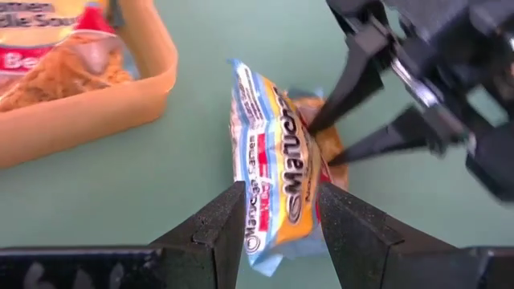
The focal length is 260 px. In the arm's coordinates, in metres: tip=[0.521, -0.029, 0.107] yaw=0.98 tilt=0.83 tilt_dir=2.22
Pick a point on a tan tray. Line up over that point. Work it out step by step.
Tan tray: at (45, 128)
Going straight down, the gripper lands at: (251, 210)
Error right in the image ≈ -0.118 m
Error up in the image ≈ 0.043 m
Image right, in the arm's axes = (cos(yaw), sin(yaw)) = (cos(0.98), sin(0.98)) = (0.557, 0.830)
Image up, in the arm's axes = (-sin(yaw), cos(yaw)) = (-0.830, 0.557)
Move = error right × image right + error up × image up = -0.118 × (0.557, 0.830) + 0.043 × (-0.830, 0.557) = (-0.101, -0.074) m
Goal = tip + move = (0.521, -0.029) + (-0.101, -0.074) = (0.420, -0.103) m
Length of the move = √((-0.101)² + (-0.074)²) = 0.125 m
Lined up before moving (within 0.02 m)? 0.125 ≥ 0.02, so no
